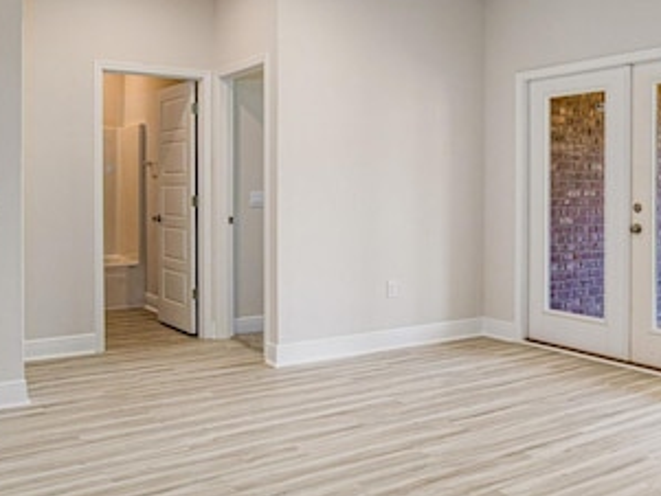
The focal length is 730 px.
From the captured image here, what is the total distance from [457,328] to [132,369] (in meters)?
2.53

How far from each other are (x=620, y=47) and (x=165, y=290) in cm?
437

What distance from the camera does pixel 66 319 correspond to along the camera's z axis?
5.61 metres

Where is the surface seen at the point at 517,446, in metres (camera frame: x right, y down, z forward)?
(0.90, 0.94, 3.49)

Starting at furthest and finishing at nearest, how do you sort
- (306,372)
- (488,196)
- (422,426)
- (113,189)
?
1. (113,189)
2. (488,196)
3. (306,372)
4. (422,426)

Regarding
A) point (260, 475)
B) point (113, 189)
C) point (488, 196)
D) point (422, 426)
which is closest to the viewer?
point (260, 475)

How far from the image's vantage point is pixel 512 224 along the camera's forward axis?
19.1 feet

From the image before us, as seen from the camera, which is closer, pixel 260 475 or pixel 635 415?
pixel 260 475

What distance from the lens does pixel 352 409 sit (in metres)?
4.14

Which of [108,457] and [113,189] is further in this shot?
[113,189]

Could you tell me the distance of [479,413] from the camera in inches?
158

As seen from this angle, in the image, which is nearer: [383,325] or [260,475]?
[260,475]

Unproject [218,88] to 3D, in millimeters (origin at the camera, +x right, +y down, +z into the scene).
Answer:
(-898, -1302, 5987)

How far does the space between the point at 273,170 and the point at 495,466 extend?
8.73ft

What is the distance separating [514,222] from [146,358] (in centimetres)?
299

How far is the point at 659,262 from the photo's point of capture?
4.75 metres

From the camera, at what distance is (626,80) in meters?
4.83

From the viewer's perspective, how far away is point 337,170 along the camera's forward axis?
534cm

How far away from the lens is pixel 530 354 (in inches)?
213

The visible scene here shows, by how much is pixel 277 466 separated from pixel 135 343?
298 cm

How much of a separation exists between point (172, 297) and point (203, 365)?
61.4 inches

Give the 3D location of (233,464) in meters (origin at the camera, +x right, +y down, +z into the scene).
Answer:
(-0.42, 0.96, 3.37)

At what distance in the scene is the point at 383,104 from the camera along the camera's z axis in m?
5.52
